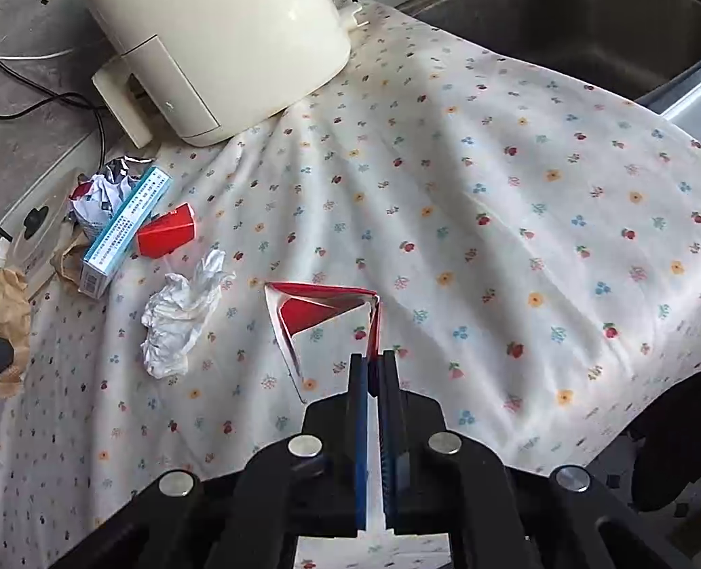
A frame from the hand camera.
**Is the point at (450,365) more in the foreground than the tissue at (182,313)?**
yes

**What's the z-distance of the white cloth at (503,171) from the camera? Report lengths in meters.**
0.23 m

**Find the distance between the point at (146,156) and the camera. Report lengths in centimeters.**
44 cm

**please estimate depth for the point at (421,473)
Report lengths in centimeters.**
7 cm

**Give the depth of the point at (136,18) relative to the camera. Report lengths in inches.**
10 in

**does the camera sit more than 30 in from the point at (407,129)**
no

